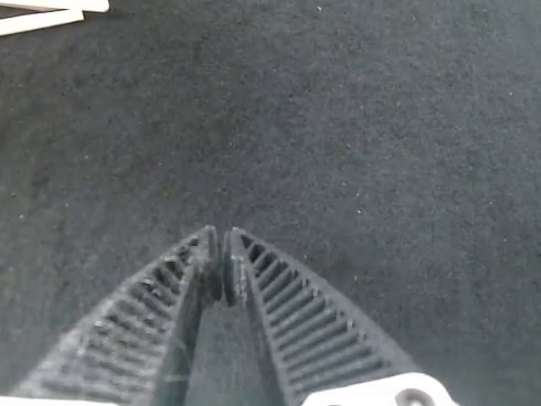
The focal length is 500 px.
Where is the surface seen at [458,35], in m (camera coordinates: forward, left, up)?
(0.226, -0.085, 0.076)

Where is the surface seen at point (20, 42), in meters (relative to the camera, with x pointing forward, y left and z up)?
(0.196, 0.100, 0.064)

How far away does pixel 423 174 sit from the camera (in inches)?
7.71

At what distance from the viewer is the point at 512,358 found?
17.3 centimetres

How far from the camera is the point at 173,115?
0.632ft

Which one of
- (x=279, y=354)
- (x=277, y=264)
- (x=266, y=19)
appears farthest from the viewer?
(x=266, y=19)

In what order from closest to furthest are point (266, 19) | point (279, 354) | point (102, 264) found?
point (279, 354)
point (102, 264)
point (266, 19)

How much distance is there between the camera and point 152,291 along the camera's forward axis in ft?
0.367

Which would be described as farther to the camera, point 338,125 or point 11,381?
point 338,125

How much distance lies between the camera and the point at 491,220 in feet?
0.629

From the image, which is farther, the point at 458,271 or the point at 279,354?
the point at 458,271

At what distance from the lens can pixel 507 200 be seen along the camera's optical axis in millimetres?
196

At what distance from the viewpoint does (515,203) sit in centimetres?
19.6

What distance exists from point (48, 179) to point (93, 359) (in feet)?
0.337

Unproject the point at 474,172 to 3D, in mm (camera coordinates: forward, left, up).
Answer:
(199, -80, 12)

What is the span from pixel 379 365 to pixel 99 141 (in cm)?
13.4

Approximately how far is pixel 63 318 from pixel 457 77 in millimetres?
181

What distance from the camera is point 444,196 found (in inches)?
7.61

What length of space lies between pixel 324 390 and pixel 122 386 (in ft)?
0.113

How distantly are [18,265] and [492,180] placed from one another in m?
0.175

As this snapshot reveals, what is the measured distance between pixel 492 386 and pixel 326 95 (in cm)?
12.0

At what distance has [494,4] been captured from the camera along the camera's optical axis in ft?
0.773
